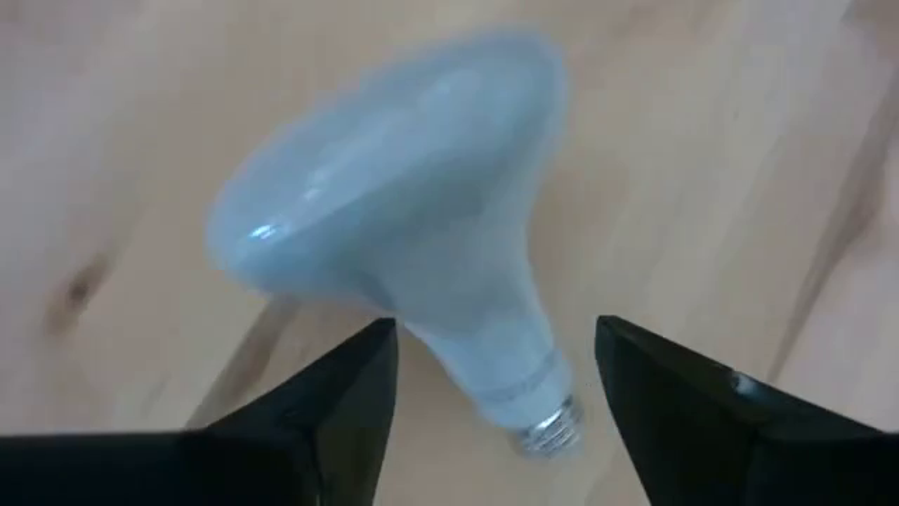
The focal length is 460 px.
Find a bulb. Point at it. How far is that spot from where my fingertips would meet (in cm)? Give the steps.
Where the fingertips would meet: pixel (496, 329), depth ≈ 10.9 cm
Bulb: pixel (372, 210), depth ≈ 14.8 cm
Ahead = object depth − fingertip depth = 14.8 − 10.9 = 3.9 cm
Right of the fingertips ≈ -3.6 cm
Down from the fingertips ≈ -3.2 cm
Total distance = √(ahead² + right² + down²) = √(3.9² + (-3.6)² + (-3.2)²) = 6.2 cm
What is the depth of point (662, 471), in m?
0.075
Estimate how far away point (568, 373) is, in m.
0.162
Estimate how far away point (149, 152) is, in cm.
14.3
